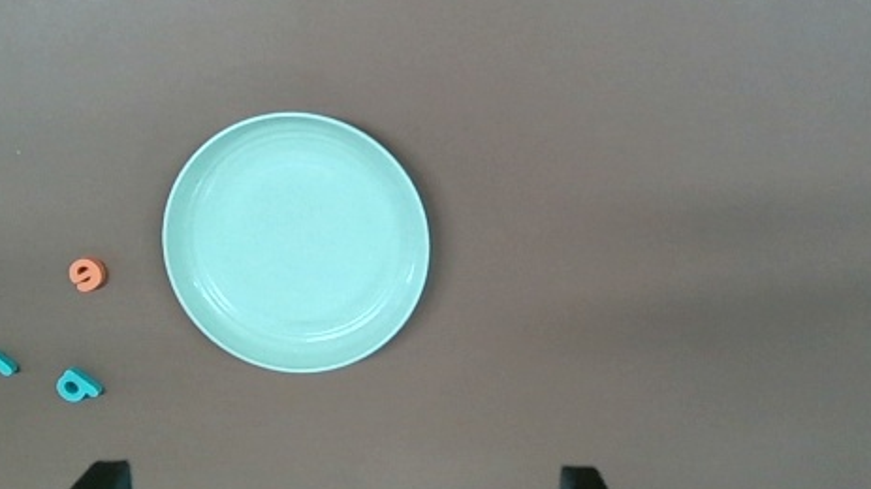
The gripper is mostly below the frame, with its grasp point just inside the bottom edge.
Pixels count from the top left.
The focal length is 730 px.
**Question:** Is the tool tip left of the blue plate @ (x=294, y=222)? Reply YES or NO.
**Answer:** NO.

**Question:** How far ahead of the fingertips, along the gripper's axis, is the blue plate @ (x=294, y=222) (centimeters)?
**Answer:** 39.6

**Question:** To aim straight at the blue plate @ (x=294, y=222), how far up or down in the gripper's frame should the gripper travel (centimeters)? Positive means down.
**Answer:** -1.0

